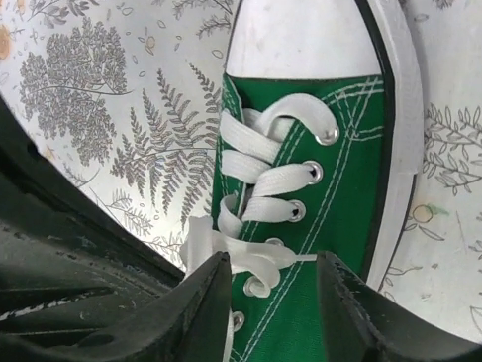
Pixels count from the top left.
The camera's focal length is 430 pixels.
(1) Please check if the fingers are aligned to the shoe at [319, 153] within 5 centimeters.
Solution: Yes
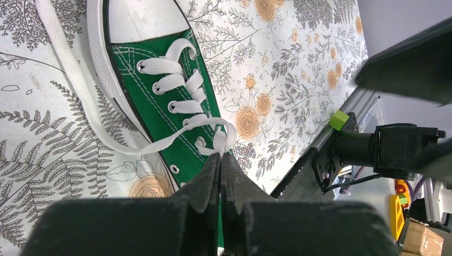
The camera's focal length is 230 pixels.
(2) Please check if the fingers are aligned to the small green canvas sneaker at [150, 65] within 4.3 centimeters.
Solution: No
